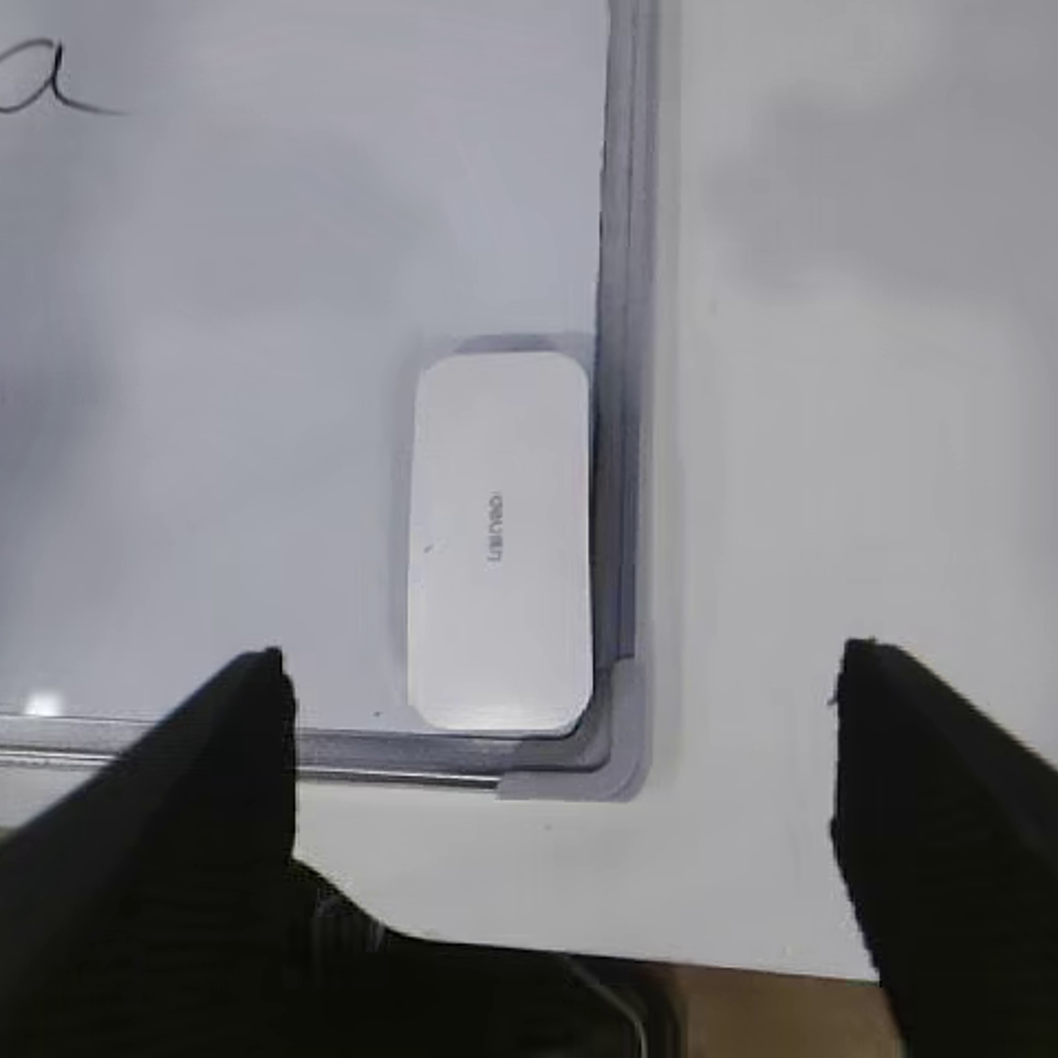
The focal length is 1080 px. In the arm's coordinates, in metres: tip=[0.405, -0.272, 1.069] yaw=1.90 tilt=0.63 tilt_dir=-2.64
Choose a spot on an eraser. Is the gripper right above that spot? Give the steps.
Eraser: at (503, 541)
Going straight down, the gripper lands at: (641, 702)
Error right in the picture ≈ -0.047 m
Error up in the picture ≈ 0.056 m
Picture right, in the arm's axes = (cos(yaw), sin(yaw)) = (cos(1.90), sin(1.90)) = (-0.323, 0.946)
Picture up, in the arm's axes = (-sin(yaw), cos(yaw)) = (-0.946, -0.323)
Move = error right × picture right + error up × picture up = -0.047 × (-0.323, 0.946) + 0.056 × (-0.946, -0.323) = (-0.038, -0.063) m
Goal = tip + move = (0.405, -0.272) + (-0.038, -0.063) = (0.367, -0.335) m
Length of the move = √((-0.038)² + (-0.063)²) = 0.074 m
Lined up (within 0.02 m)? 0.074 ≥ 0.02, so no
